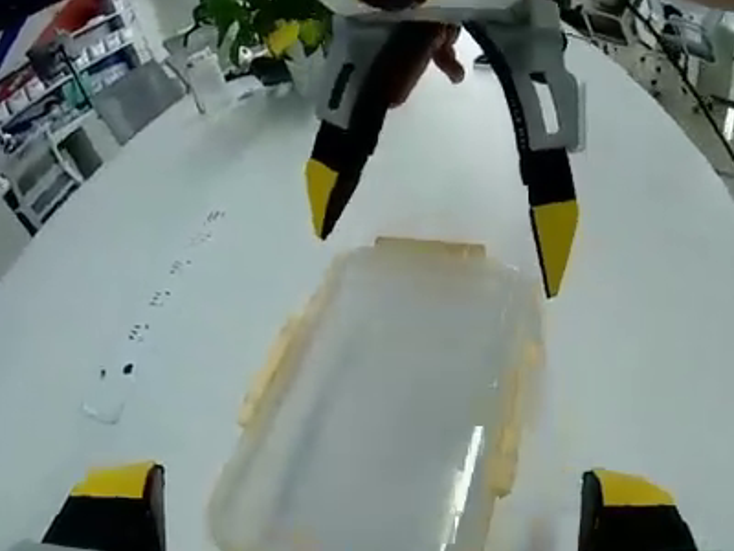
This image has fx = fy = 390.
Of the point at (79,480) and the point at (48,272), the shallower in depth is the point at (79,480).
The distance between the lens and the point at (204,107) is 75 cm.
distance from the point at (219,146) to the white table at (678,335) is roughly 66 cm
